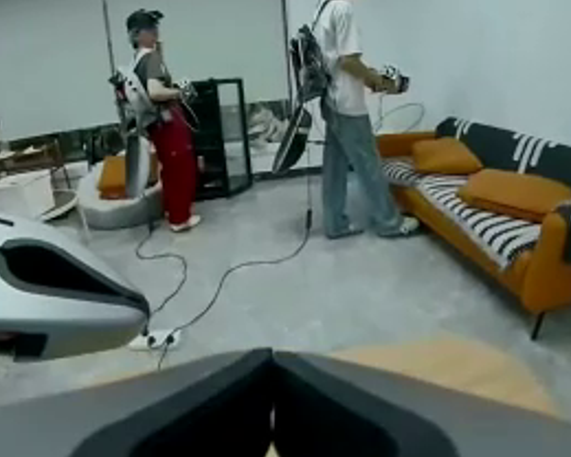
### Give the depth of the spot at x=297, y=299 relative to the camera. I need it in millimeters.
The camera is 1591 millimeters from the spot at x=297, y=299.

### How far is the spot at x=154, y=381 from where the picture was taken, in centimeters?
It's about 8.7 centimeters away.

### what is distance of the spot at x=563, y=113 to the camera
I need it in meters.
Somewhere near 1.400 meters.

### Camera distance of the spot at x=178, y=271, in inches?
Roughly 73.2 inches from the viewpoint.

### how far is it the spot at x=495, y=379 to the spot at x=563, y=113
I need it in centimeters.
About 160.5 centimeters apart.

